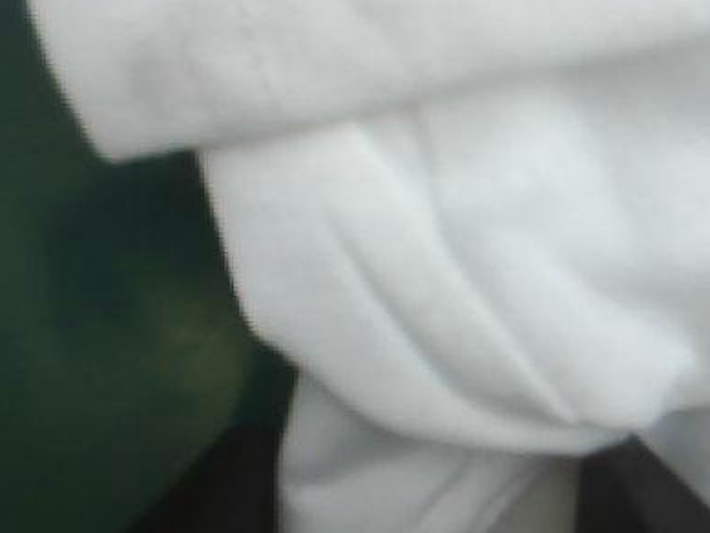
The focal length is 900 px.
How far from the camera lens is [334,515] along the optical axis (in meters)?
0.108

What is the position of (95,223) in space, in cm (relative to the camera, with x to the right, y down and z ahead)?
(-3.0, -0.5, 10.7)

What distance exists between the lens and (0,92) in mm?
102

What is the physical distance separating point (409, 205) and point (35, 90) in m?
0.045

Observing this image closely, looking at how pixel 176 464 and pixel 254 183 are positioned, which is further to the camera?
pixel 176 464

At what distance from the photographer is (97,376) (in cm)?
11.4

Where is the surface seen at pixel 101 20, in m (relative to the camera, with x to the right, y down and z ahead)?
(-0.020, -0.019, 0.073)

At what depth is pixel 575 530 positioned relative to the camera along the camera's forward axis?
11.7cm

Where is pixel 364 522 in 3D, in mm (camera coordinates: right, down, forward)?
(1, 30, 107)

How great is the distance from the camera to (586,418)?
93 millimetres

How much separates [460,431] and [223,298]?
0.034m

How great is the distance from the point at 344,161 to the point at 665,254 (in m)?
0.033

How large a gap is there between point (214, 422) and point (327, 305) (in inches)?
1.43

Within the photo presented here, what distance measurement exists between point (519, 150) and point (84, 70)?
39 millimetres

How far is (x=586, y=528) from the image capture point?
0.110 meters

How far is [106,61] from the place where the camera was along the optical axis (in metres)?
0.075

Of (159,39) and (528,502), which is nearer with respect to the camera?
(159,39)

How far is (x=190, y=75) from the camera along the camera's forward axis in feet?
0.248

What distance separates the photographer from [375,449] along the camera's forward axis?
0.105 m

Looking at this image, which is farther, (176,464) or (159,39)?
(176,464)

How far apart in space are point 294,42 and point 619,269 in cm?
3.9
